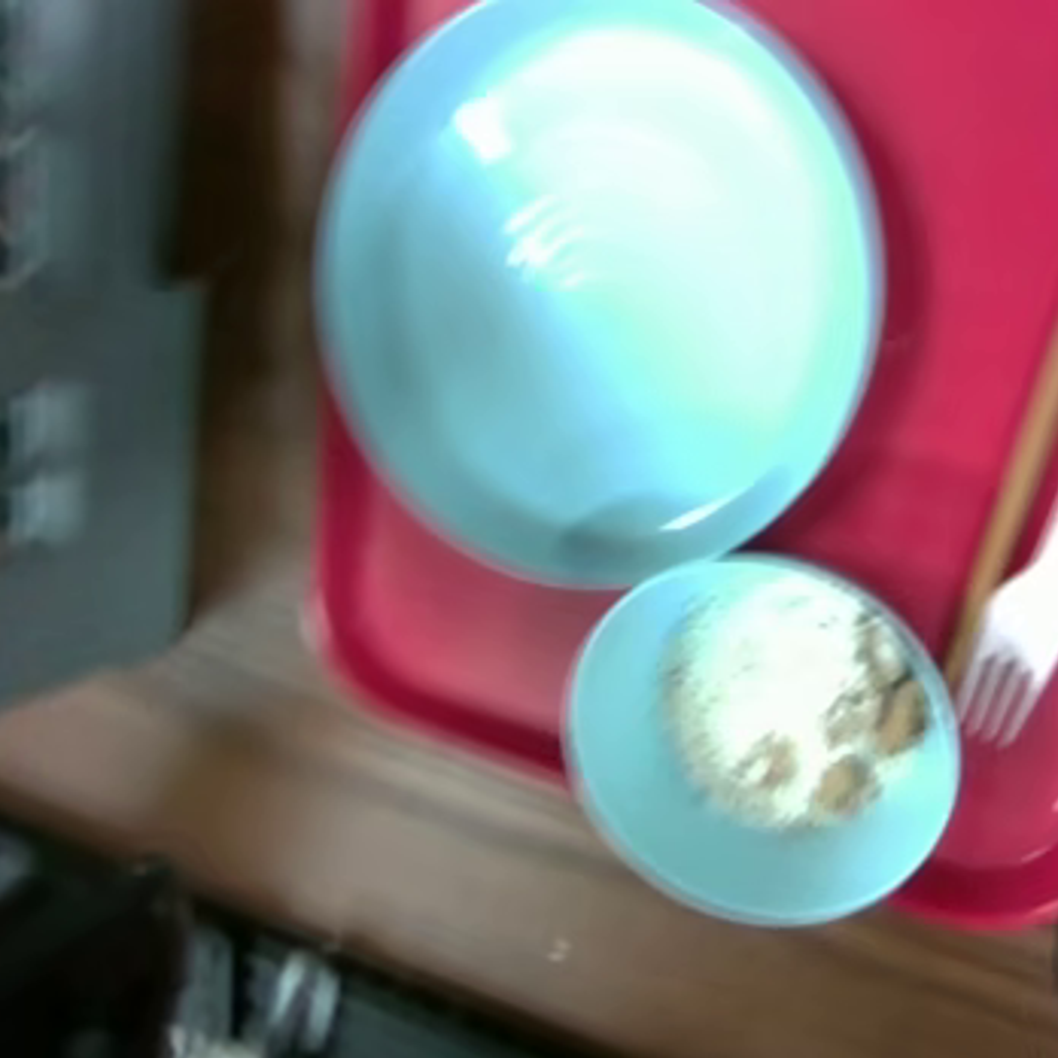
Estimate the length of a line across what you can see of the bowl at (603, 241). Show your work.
True size ≈ 18.6 cm
Opposite edges: (317, 293), (880, 293)
Apparent size = 880 - 317 = 563 px
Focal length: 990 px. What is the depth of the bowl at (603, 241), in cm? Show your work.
Depth = focal length * true size / apparent size = 990 * 18.6 / 563 = 32.7 cm
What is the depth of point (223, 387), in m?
0.394
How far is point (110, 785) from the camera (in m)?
0.479
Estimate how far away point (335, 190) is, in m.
0.324
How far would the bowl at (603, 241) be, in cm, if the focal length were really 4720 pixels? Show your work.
Depth = focal length * true size / apparent size = 4720 * 18.6 / 563 = 155.9 cm
